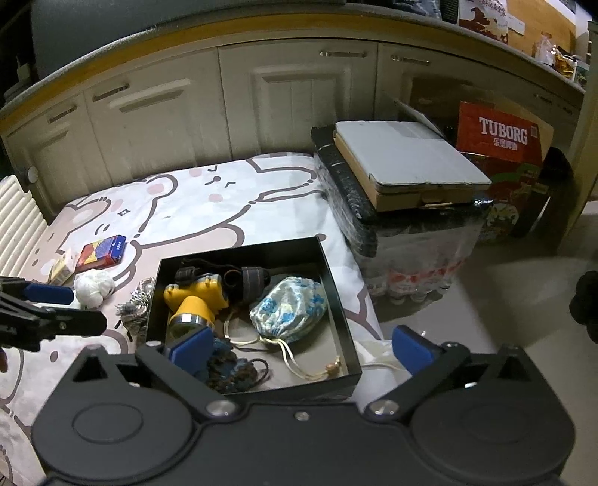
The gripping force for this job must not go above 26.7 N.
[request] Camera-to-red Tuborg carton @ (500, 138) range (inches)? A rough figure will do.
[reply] 17
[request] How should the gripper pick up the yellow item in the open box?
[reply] Grip it gently by its solid yellow body and keep the fingers off its lens.
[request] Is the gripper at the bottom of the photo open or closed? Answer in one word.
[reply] Open
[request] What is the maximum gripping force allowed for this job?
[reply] The maximum gripping force allowed is 26.7 N.
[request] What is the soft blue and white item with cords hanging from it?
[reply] It is a drawstring pouch.
